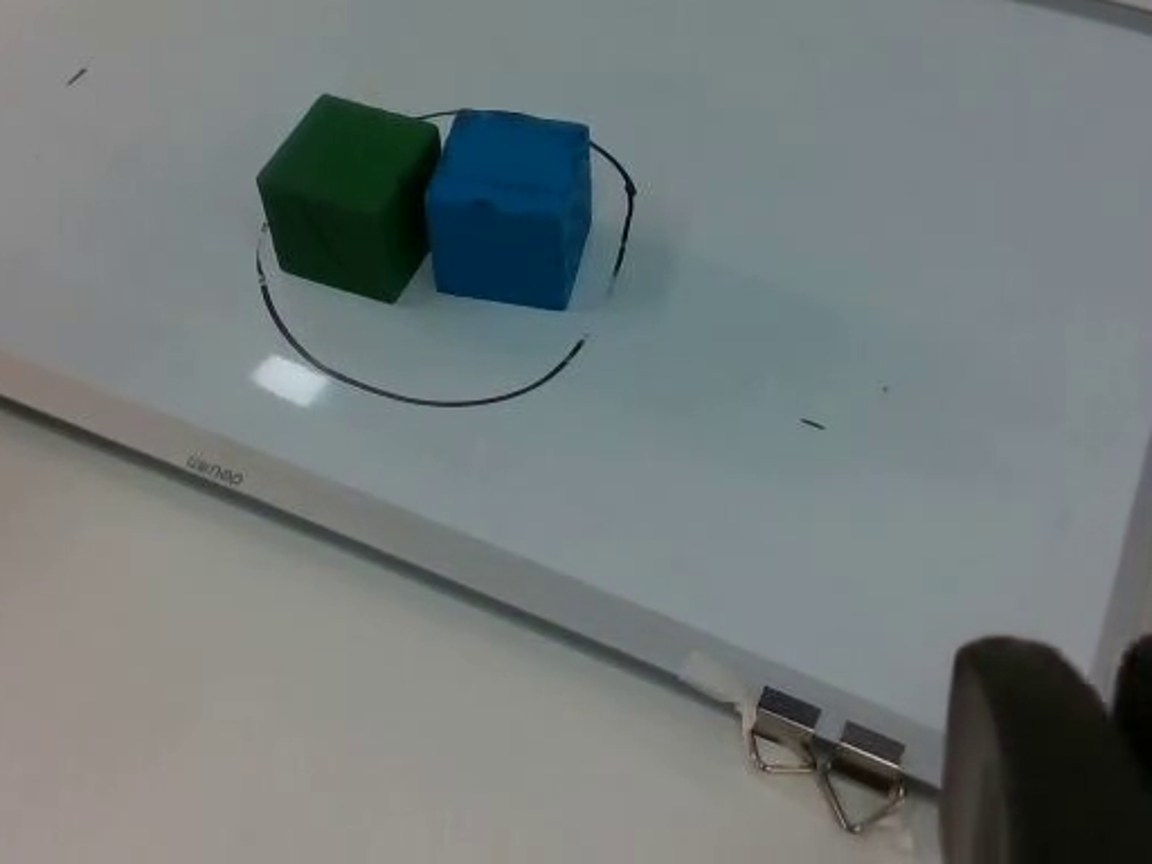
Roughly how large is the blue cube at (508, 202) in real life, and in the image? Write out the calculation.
Actual size ~ 6.8 cm
Edge pixels: (494, 300), (522, 116)
Apparent size = sqrt((522 - 494)**2 + (300 - 116)**2) = 186 px
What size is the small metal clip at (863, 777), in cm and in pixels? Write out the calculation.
Actual size ~ 2.7 cm
Edge pixels: (837, 819), (889, 738)
Apparent size = sqrt((889 - 837)**2 + (819 - 738)**2) = 96 px
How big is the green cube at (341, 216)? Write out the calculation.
Actual size ~ 6.7 cm
Edge pixels: (324, 282), (371, 109)
Apparent size = sqrt((371 - 324)**2 + (282 - 109)**2) = 179 px
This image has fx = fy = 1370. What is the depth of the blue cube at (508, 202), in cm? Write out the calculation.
Distance from the camera = focal length * actual size / apparent size = 1370 * 6.8 / 186 = 50.1 cm
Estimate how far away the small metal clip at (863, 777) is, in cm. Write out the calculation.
Distance from the camera = focal length * actual size / apparent size = 1370 * 2.7 / 96 = 38.5 cm
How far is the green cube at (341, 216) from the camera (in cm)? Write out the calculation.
Distance from the camera = focal length * actual size / apparent size = 1370 * 6.7 / 179 = 51.3 cm
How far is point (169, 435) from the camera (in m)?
0.476
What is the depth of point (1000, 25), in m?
0.615
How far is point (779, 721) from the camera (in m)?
0.399
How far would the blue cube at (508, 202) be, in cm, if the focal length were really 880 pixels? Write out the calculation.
Distance from the camera = focal length * actual size / apparent size = 880 * 6.8 / 186 = 32.2 cm
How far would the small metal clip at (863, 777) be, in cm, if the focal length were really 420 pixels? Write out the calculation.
Distance from the camera = focal length * actual size / apparent size = 420 * 2.7 / 96 = 11.8 cm
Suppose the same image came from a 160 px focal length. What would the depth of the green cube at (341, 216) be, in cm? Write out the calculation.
Distance from the camera = focal length * actual size / apparent size = 160 * 6.7 / 179 = 6.0 cm
